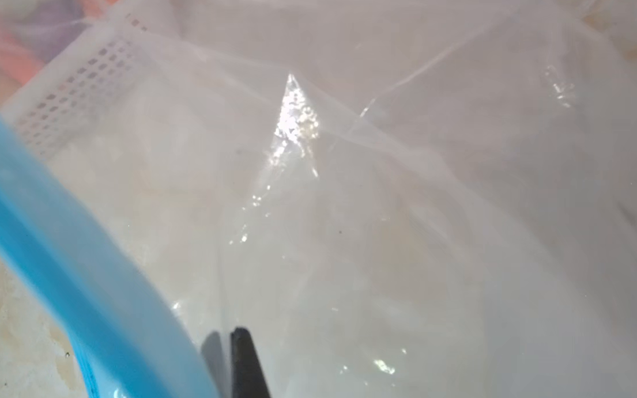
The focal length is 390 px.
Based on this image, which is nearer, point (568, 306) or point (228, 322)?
point (568, 306)

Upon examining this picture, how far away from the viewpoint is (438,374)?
0.855ft

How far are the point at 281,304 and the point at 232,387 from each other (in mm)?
203

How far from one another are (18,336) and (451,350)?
0.331 metres

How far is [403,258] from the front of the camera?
27.2 centimetres

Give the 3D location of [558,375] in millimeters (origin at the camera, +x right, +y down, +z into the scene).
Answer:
(118, 82, 253)

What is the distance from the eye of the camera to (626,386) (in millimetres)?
249

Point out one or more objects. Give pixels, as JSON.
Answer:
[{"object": "bag", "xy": [408, 172]}]

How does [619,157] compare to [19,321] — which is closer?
[619,157]

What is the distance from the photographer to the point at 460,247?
0.881ft

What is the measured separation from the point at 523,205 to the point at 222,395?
0.236 metres

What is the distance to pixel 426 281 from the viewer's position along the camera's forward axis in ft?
0.881

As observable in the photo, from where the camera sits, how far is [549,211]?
0.870 feet

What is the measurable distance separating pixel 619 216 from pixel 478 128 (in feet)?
0.260

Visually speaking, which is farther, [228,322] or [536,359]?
[228,322]

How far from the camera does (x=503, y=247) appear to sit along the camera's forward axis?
26.5 centimetres

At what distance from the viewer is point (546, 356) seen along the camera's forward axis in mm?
255

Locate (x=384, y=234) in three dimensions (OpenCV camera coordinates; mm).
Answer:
(39, 19, 276)
